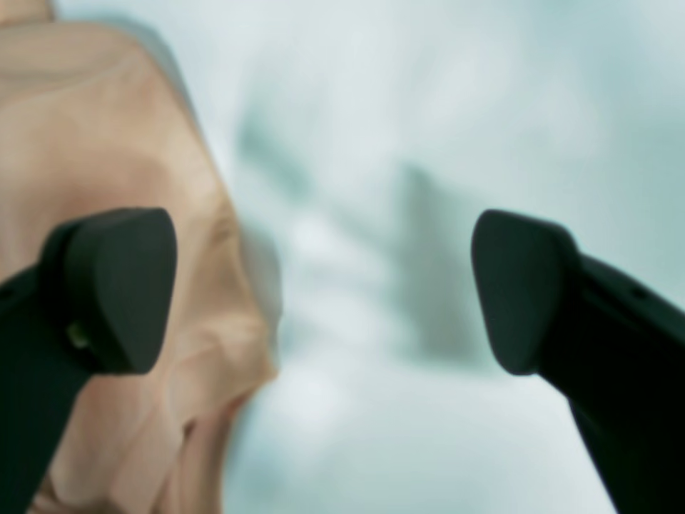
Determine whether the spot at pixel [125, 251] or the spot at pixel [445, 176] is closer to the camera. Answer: the spot at pixel [125, 251]
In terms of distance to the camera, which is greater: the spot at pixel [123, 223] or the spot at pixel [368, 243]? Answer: the spot at pixel [368, 243]
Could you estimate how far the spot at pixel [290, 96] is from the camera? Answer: 174 millimeters
